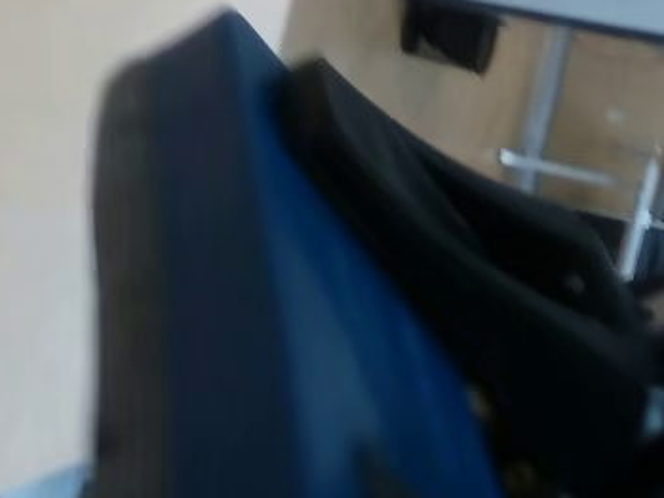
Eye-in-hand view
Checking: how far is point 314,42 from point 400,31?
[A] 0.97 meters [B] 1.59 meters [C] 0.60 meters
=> [C] 0.60 meters
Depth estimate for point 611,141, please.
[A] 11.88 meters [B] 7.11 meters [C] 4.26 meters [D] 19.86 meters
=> [C] 4.26 meters
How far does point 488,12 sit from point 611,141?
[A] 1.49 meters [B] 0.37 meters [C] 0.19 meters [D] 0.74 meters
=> [A] 1.49 meters
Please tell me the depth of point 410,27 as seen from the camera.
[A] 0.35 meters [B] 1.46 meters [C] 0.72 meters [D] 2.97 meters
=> [D] 2.97 meters
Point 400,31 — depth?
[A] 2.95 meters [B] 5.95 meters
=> [A] 2.95 meters
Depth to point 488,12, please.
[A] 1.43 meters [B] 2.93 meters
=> [B] 2.93 meters
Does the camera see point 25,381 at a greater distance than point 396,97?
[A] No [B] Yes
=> [A] No
